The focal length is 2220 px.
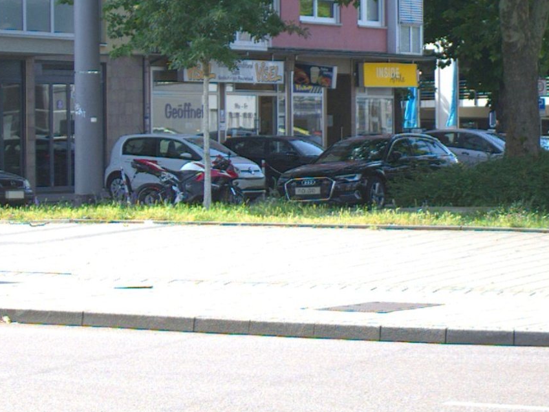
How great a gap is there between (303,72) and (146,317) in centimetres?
4433

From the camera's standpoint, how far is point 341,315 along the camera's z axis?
57.2ft

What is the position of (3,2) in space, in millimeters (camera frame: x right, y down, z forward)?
(-5884, -4397, 47943)

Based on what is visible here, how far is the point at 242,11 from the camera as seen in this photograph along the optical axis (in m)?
32.7

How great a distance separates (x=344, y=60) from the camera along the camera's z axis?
63.8 metres

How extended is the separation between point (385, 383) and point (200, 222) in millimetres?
17448

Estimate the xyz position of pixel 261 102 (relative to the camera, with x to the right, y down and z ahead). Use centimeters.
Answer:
(-38, -301, 6486)

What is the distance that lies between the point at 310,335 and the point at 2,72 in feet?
112

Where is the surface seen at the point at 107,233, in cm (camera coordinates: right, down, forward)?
(-222, 36, 2940)

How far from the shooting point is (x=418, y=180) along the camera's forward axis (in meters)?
40.4

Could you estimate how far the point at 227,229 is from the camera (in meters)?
29.3

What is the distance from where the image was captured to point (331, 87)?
63172 millimetres

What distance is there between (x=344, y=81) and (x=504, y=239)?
3440 centimetres

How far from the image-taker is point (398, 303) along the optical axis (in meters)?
18.8

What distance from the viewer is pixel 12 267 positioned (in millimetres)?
24856

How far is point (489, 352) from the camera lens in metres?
15.4

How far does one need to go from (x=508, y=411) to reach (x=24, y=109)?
40721mm

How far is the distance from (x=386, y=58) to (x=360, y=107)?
1.62m
